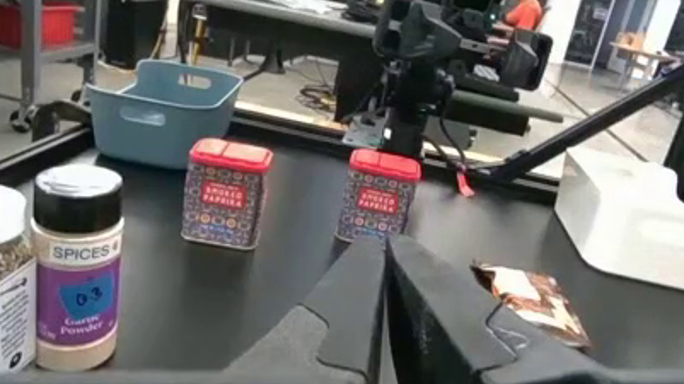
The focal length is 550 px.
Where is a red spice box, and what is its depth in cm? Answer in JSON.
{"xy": [229, 164], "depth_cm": 44.9}
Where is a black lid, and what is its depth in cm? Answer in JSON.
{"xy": [77, 188], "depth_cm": 27.9}
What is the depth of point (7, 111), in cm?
305.0
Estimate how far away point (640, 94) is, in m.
0.676
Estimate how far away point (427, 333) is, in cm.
7.4
